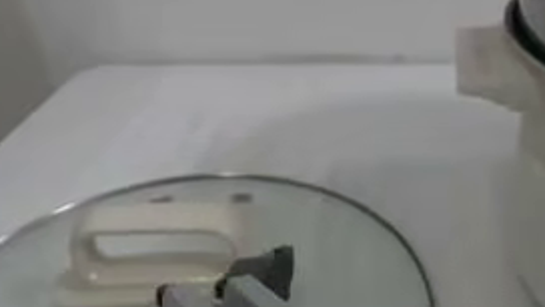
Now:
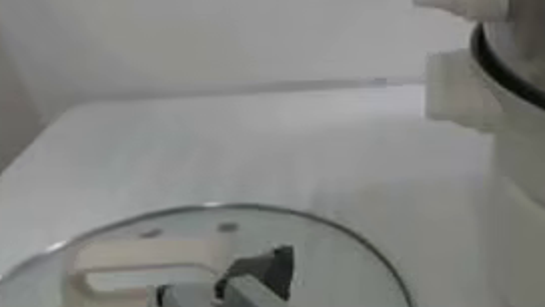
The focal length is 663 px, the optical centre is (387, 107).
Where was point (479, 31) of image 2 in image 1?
[515, 6]
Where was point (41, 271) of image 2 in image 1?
[48, 232]
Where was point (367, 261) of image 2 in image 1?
[383, 240]
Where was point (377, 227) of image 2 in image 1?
[394, 206]
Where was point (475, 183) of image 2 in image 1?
[495, 166]
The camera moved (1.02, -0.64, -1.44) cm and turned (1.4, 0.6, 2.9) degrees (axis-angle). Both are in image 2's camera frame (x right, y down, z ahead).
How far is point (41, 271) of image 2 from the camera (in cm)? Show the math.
Same point in image 1: (48, 232)
Lens distortion: small
With the camera's turn undone = (48, 232) rotated by (-1.4, -0.6, -2.9) degrees = (45, 267)
Disparity in x = 45 - 41 = 4 px, too small to triangulate
Depth by eye: about 44.7 cm
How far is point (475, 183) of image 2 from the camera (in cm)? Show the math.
Same point in image 1: (495, 166)
Lens distortion: small
With the camera's turn undone = (495, 166) rotated by (-1.4, -0.6, -2.9) degrees = (491, 177)
Disparity in x = 491 - 475 = 16 px
Pixels from centre = 491 - 387 = 104 px
Depth = (focal length * move right - pixels from centre * move ahead) / disparity = (663 * 1.02 - 104 * (-1.44)) / 16 = (676.26 - (-149.76)) / 16 = 826.02 / 16 = 51.6 cm
